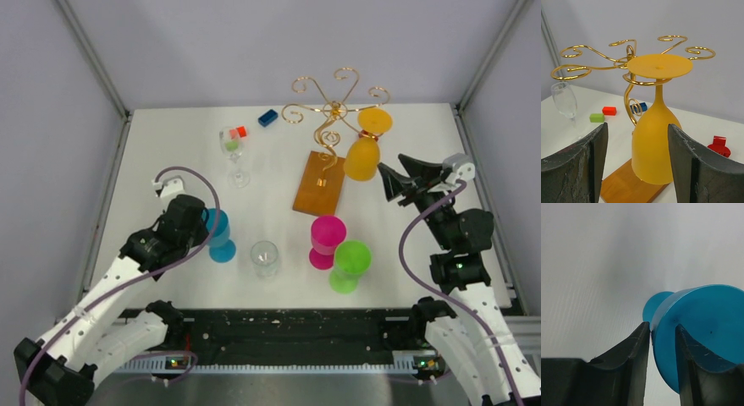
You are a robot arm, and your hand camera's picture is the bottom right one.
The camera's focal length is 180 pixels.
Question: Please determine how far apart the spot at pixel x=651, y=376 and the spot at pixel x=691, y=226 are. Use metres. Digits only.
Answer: 0.244

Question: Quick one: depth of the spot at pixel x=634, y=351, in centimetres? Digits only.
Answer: 8.8

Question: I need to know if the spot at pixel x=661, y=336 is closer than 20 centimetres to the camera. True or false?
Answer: True.

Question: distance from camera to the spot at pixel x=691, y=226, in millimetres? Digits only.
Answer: 277

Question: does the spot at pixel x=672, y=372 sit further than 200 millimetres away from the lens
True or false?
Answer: False.

